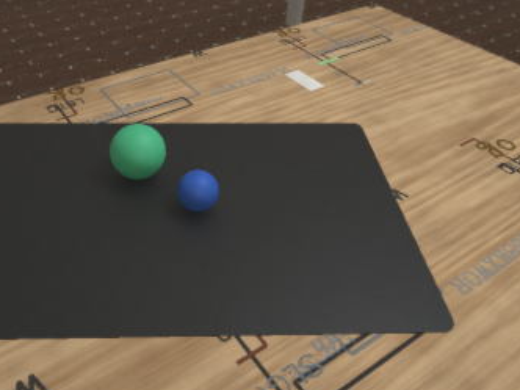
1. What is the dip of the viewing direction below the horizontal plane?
41°.
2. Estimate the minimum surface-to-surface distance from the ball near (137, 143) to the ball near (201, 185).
3.2 centimeters.
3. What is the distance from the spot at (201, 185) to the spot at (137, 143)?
7.9 centimeters.
